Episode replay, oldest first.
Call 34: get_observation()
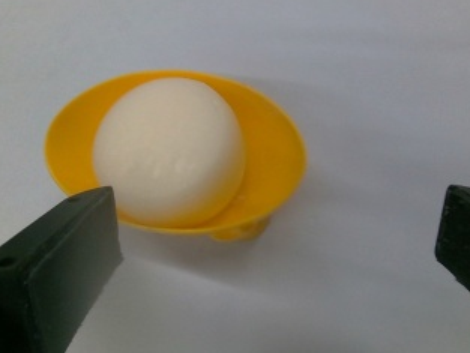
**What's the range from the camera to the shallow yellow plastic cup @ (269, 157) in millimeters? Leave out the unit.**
151

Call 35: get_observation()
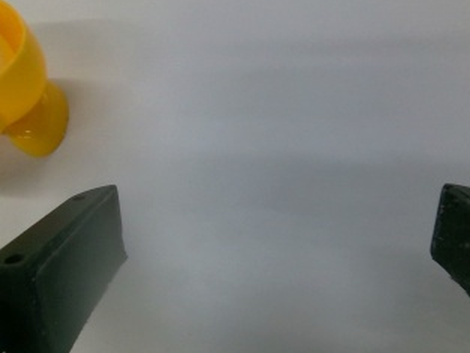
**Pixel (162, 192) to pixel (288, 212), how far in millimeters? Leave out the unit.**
62

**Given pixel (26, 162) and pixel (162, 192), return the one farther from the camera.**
pixel (26, 162)

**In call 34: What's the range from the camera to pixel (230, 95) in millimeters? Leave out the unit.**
158

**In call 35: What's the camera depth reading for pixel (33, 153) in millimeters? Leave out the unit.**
186

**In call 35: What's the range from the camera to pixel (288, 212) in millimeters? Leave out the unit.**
142

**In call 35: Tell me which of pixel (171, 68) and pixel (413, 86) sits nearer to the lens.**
pixel (413, 86)

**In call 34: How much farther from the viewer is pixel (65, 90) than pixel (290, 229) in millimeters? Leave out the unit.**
77

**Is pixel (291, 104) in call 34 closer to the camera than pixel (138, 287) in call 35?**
no

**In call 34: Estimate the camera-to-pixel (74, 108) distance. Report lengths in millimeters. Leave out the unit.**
169

